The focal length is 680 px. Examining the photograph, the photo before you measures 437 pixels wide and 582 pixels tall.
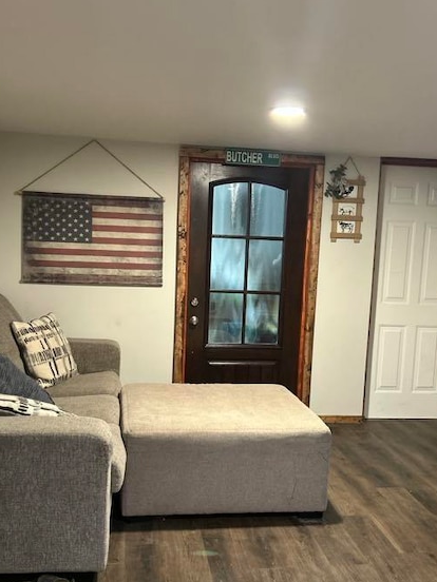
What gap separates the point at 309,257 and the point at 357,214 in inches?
19.6

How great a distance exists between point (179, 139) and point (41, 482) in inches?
113

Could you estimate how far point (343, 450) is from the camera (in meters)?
4.69

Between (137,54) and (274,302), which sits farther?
(274,302)

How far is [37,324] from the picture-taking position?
4.47 meters

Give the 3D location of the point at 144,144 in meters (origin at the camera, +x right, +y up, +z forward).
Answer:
(-0.54, 1.06, 5.08)

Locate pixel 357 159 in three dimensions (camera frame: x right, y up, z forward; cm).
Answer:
(107, 100, 524)

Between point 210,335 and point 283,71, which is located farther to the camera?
point 210,335

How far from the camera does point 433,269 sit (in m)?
5.44

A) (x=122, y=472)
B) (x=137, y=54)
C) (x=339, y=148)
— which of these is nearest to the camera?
(x=137, y=54)

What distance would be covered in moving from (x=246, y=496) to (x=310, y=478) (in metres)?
0.34

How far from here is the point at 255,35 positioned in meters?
2.24

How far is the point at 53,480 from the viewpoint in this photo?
2.62 metres

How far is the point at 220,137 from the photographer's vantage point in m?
4.66

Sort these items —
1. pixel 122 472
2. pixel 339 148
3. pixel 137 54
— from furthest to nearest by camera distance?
pixel 339 148 > pixel 122 472 > pixel 137 54

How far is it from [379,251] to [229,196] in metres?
1.27

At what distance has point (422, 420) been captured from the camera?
553cm

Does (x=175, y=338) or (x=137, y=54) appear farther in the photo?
(x=175, y=338)

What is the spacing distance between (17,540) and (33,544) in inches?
2.5

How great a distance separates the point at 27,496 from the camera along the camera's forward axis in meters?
2.62

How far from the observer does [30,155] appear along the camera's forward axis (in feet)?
16.4

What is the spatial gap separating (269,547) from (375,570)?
0.50 meters

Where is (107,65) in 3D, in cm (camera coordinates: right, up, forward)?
(-44, 89, 277)
